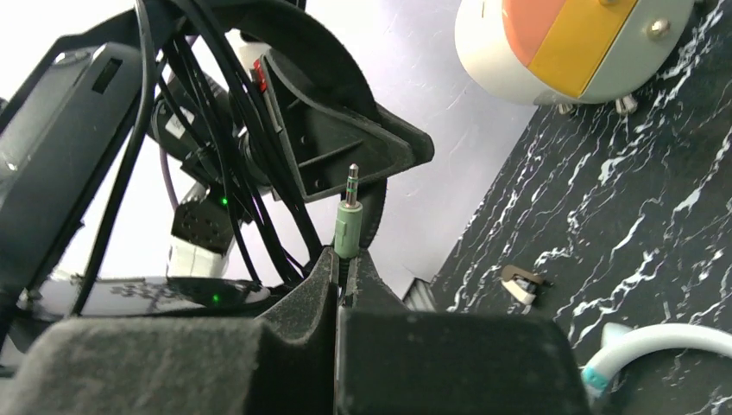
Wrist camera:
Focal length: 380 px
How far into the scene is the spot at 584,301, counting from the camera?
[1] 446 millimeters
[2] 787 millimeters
1
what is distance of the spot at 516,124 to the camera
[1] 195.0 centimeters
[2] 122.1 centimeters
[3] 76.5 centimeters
3
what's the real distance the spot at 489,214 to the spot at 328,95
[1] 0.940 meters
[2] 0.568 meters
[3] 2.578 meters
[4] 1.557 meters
2
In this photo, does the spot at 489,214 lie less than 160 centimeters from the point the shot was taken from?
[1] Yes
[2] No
1
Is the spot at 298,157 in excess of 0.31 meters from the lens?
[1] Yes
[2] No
2
